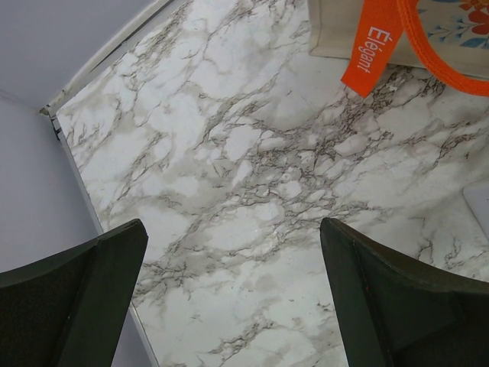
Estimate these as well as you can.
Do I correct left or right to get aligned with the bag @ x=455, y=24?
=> right
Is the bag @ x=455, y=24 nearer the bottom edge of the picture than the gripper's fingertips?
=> no
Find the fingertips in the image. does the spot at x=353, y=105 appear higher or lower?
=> higher
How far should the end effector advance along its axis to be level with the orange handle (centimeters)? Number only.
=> 14.6
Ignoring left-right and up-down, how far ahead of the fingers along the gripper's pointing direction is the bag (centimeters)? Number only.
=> 24.9
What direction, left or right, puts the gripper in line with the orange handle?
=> right
